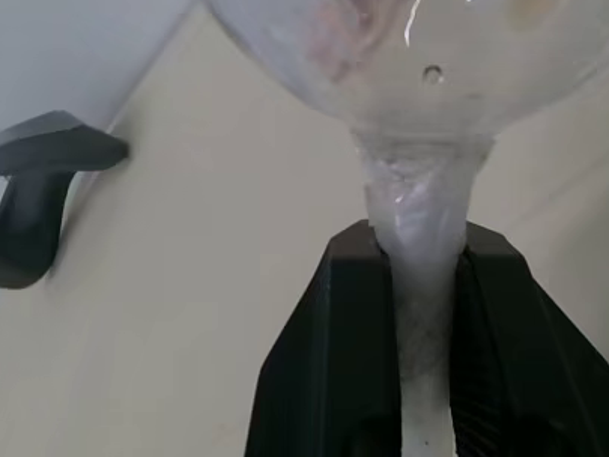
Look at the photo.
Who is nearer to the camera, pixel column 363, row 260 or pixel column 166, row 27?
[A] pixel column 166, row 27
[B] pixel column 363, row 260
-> [B] pixel column 363, row 260
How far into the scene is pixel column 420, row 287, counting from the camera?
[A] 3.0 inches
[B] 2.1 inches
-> [A] 3.0 inches
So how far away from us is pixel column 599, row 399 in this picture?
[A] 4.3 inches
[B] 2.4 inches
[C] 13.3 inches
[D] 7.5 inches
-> [B] 2.4 inches
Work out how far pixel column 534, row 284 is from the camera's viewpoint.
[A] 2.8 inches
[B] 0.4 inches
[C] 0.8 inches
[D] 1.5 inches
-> [A] 2.8 inches
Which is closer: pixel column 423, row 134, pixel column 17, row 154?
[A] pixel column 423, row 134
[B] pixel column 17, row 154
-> [A] pixel column 423, row 134
